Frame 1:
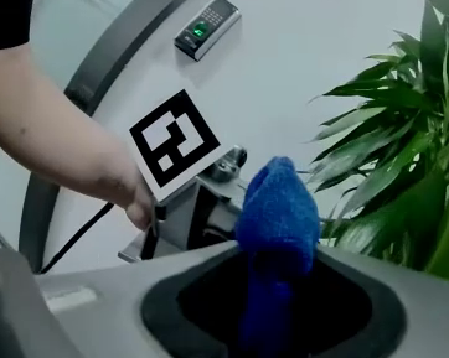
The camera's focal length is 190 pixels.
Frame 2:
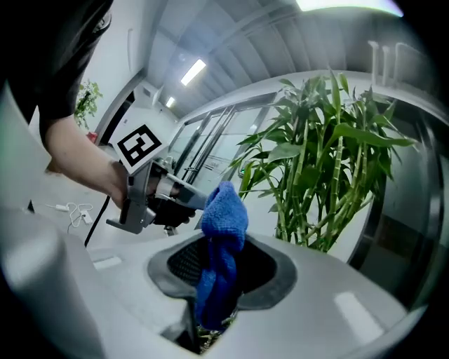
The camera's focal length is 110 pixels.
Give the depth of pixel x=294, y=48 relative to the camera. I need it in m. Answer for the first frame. 0.432 m
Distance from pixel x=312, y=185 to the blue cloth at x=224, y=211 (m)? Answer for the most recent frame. 0.256 m
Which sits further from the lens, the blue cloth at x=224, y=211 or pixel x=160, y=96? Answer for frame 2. Pixel x=160, y=96
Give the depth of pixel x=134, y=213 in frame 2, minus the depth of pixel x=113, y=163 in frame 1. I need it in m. -0.040 m
